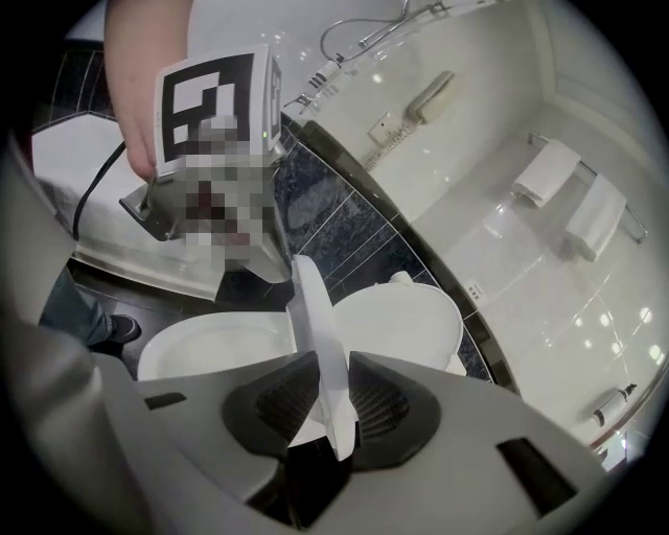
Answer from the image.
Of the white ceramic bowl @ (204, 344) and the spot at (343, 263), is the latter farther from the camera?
Yes.
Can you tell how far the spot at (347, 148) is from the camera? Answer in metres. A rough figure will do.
0.37 metres.
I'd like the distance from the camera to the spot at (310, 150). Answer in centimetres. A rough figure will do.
35 centimetres.
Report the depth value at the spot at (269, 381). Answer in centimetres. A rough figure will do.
6 centimetres.
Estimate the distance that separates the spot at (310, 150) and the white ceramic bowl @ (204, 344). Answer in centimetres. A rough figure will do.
58 centimetres.
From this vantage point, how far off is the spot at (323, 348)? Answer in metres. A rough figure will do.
0.11 metres.
